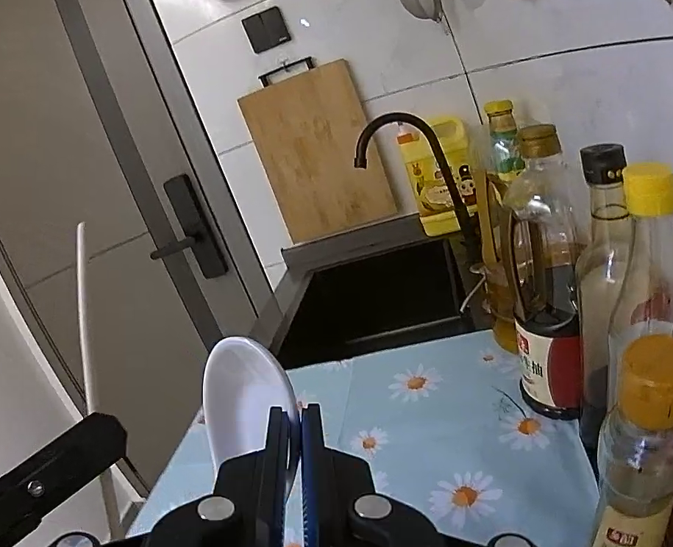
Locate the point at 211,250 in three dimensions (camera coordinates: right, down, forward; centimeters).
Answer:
(-32.0, -6.2, 113.2)

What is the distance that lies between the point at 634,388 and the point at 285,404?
0.427 feet

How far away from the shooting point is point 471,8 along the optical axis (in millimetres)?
607

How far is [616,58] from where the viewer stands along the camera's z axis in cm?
25.1

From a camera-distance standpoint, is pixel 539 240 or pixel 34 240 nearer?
pixel 539 240

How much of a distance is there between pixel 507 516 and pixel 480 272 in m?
0.477

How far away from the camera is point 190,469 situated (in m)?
0.481

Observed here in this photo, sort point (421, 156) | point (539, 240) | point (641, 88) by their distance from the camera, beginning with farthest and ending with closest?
point (421, 156)
point (539, 240)
point (641, 88)

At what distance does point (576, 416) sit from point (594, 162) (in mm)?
243

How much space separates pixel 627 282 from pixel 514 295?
135 mm

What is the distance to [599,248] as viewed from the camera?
27.2 centimetres

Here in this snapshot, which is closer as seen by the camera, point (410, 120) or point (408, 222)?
point (410, 120)

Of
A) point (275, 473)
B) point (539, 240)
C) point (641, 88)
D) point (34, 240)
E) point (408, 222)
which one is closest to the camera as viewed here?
point (275, 473)

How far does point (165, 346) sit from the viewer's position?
1291 mm

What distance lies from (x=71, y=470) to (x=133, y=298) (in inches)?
48.38

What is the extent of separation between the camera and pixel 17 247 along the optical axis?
1.213m

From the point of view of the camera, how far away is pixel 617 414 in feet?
0.513

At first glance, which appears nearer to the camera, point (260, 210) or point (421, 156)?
point (421, 156)

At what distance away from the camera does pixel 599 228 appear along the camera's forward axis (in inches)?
10.53

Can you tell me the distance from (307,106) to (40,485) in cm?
93.6

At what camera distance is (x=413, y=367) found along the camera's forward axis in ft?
1.781

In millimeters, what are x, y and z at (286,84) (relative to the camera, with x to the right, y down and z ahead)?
(-101, -414, 925)

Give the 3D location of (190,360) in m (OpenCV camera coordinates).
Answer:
(-0.438, 0.261, 1.298)
